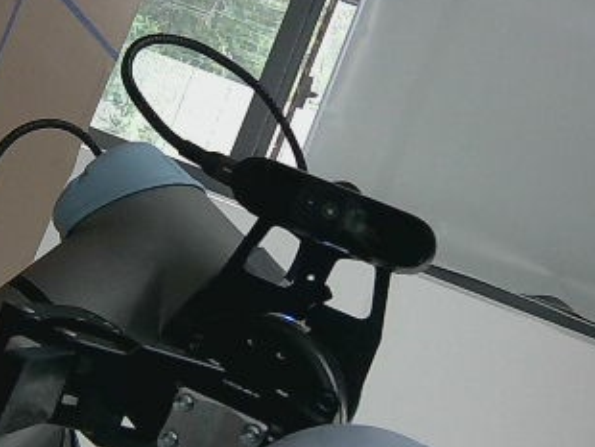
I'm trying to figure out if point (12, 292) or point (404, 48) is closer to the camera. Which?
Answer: Point (12, 292)
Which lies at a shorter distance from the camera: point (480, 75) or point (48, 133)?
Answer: Point (48, 133)
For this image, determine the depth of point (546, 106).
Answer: 2.58 metres
